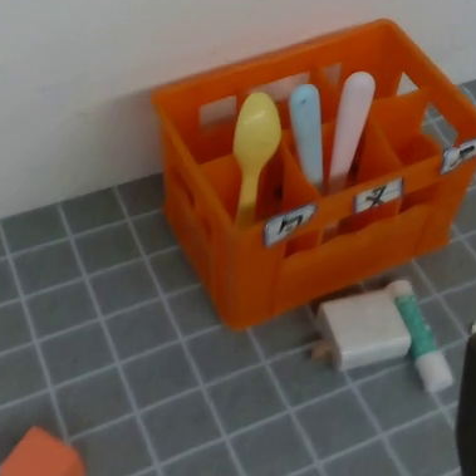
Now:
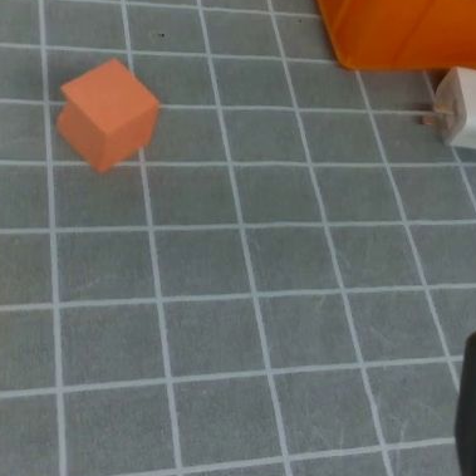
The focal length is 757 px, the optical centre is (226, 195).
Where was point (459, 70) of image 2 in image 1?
[325, 308]
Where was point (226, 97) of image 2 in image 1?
[141, 399]
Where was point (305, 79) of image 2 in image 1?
[204, 352]
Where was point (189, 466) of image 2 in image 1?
out of view
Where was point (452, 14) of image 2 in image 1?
[300, 270]
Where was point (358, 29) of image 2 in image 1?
[231, 302]
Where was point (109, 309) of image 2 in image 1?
out of view
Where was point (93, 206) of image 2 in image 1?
out of view
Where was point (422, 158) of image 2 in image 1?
[318, 391]
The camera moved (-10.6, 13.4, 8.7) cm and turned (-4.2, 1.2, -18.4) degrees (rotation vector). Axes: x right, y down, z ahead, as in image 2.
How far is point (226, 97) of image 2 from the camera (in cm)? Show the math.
In image 1: (141, 399)
Lens distortion: small
Corrected for the turn = (141, 399) rotated by (4.2, -1.2, 18.4) degrees = (76, 303)
Parallax in y = 303 − 97 = 206 px
Pixels from centre = 303 − 195 = 108 px
Depth = (focal length × move down − pixels from centre × move ahead) ÷ parallax = (757 × 13.4 − 108 × 8.7) ÷ 206 = (10143.8 − 939.6) ÷ 206 = 9204.2 ÷ 206 = 44.7 cm
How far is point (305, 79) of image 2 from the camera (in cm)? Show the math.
In image 1: (204, 352)
Lens distortion: small
Corrected for the turn = (204, 352) rotated by (4.2, -1.2, 18.4) degrees = (150, 279)
Parallax in y = 279 − 79 = 200 px
Pixels from centre = 279 − 195 = 84 px
Depth = (focal length × move down − pixels from centre × move ahead) ÷ parallax = (757 × 13.4 − 84 × 8.7) ÷ 200 = (10143.8 − 730.8) ÷ 200 = 9413 ÷ 200 = 47.1 cm
